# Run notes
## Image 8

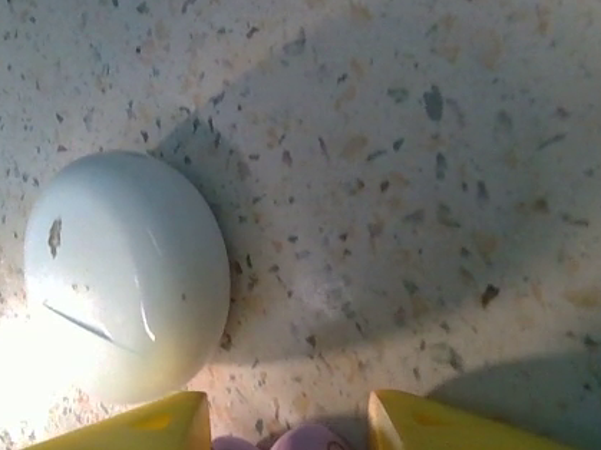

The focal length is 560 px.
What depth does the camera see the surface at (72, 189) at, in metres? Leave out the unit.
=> 0.102
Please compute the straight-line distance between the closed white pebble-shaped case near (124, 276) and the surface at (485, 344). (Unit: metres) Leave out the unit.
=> 0.059
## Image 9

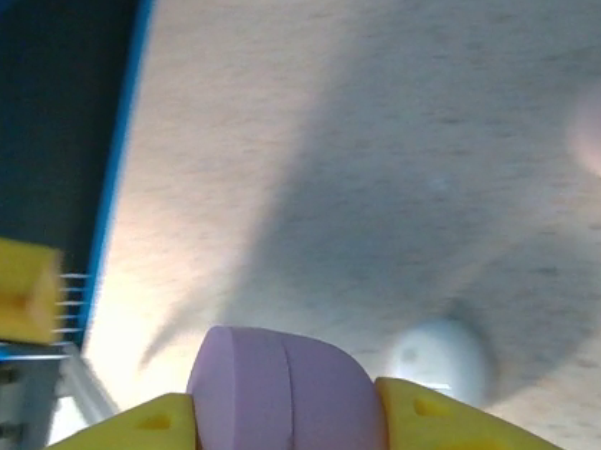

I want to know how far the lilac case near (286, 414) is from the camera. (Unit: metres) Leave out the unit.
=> 0.072
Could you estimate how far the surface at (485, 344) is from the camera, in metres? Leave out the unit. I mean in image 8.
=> 0.084
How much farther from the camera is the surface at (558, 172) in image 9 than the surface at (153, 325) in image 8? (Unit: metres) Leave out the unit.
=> 0.145
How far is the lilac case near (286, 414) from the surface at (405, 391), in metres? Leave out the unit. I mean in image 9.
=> 0.023
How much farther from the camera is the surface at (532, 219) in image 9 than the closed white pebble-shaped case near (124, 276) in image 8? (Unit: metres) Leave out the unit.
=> 0.152
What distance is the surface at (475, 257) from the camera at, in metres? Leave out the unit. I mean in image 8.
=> 0.084
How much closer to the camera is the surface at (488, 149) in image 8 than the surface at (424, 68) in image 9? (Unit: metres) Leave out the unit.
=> 0.224
